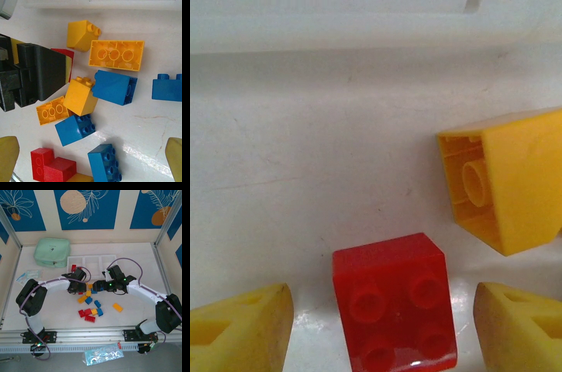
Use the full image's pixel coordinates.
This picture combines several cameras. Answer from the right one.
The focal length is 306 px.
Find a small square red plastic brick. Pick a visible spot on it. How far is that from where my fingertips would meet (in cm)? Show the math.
Where the fingertips would meet: at (382, 298), depth ≈ 9.4 cm
Small square red plastic brick: at (393, 298), depth ≈ 8.3 cm
Forward = object depth − fingertip depth = 8.3 − 9.4 = -1.1 cm
Right of the fingertips ≈ 0.3 cm
Down from the fingertips ≈ -0.4 cm
Straight-line distance = √(forward² + right² + down²) = √((-1.1)² + 0.3² + (-0.4)²) = 1.2 cm
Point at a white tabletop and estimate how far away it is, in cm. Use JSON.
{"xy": [246, 155], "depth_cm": 9.1}
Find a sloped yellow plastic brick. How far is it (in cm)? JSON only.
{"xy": [525, 174], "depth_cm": 7.1}
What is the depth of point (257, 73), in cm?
8.8
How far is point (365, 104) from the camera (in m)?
0.094
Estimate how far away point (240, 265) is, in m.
0.095
